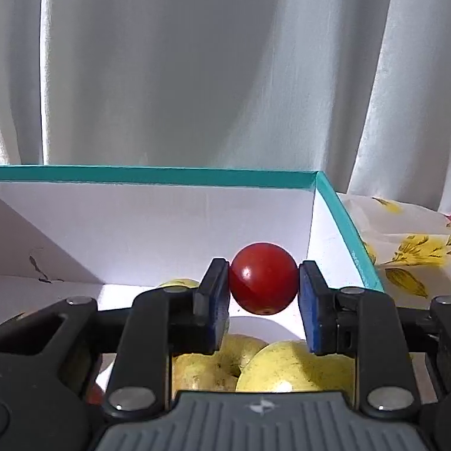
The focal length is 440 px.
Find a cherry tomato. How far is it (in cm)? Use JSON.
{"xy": [263, 278], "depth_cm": 13.0}
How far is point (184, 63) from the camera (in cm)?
42.2
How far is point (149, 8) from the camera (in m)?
0.388
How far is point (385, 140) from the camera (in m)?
0.457
